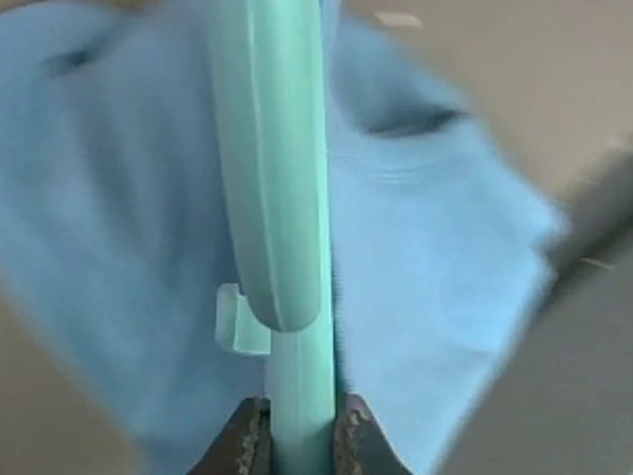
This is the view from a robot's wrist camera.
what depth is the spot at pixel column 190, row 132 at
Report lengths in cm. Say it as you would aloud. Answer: thirty-four centimetres
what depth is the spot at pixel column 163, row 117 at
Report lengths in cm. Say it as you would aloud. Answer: thirty-four centimetres
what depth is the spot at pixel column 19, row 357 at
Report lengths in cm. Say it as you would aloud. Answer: thirty-six centimetres
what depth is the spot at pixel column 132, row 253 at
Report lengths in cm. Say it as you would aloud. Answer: thirty-four centimetres
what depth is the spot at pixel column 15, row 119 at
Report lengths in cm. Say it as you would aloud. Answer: thirty-two centimetres
